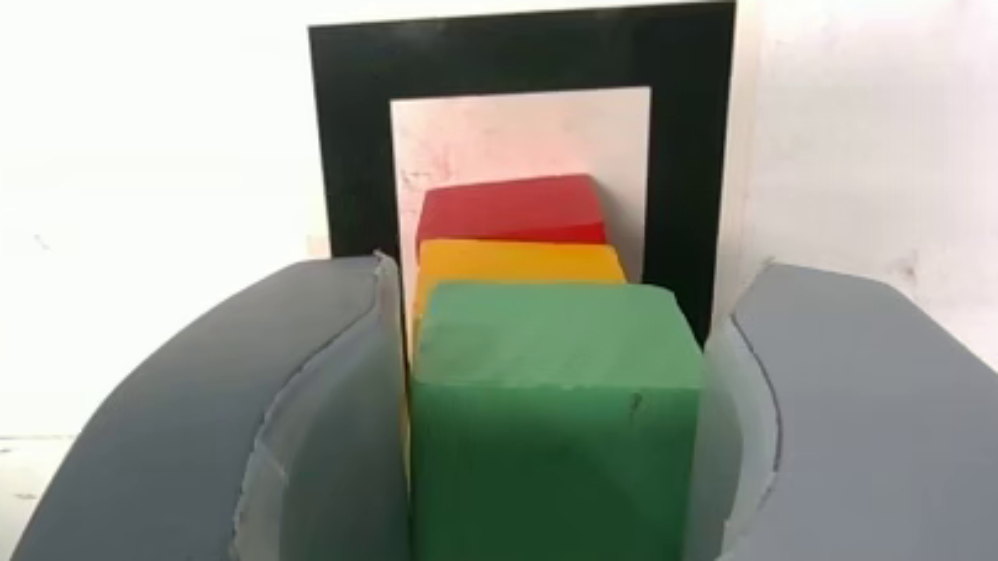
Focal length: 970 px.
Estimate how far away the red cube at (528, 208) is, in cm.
22.6
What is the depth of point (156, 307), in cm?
26.1
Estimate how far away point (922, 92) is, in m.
0.222
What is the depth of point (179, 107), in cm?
23.6
